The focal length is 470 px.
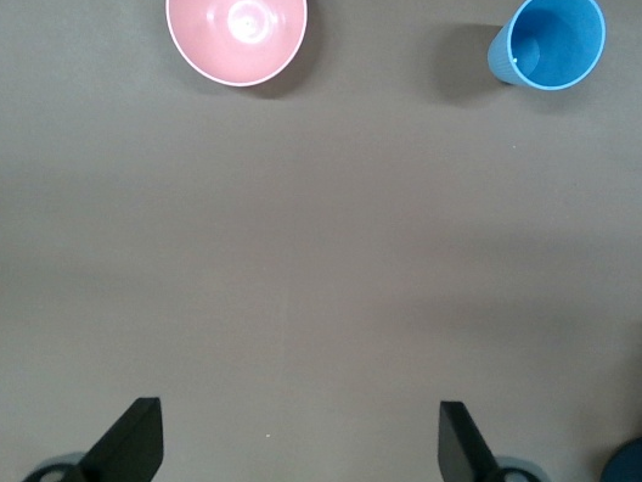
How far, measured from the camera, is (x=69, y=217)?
0.56m

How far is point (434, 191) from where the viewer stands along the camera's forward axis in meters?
0.53

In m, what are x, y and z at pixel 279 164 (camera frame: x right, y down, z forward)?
(-0.047, -0.086, 0.535)

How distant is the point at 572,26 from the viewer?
1.376ft

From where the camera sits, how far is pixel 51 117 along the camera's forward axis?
536 mm

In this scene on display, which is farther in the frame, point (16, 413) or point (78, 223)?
point (16, 413)

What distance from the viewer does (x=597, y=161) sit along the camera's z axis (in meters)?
0.51

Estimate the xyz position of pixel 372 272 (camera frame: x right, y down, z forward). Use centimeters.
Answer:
(6.2, 3.7, 56.0)

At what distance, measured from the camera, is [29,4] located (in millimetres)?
508

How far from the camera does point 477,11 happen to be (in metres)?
0.48

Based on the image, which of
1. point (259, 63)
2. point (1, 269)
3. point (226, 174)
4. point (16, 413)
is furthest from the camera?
point (16, 413)

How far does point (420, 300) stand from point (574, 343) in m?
0.20

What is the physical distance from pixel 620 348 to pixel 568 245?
15.5 centimetres

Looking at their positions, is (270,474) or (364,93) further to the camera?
(270,474)

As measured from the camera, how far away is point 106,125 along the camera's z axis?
535 millimetres

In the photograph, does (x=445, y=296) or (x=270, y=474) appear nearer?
(x=445, y=296)

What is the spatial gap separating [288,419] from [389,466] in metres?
0.15

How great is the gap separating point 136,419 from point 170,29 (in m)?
0.42

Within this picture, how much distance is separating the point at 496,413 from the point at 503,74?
0.41 meters

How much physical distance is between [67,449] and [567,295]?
2.238 ft

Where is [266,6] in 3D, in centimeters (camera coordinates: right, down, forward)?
(-5.5, -24.1, 48.3)

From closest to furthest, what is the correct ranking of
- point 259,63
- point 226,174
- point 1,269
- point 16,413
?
point 259,63 < point 226,174 < point 1,269 < point 16,413

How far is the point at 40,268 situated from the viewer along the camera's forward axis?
58.2 cm
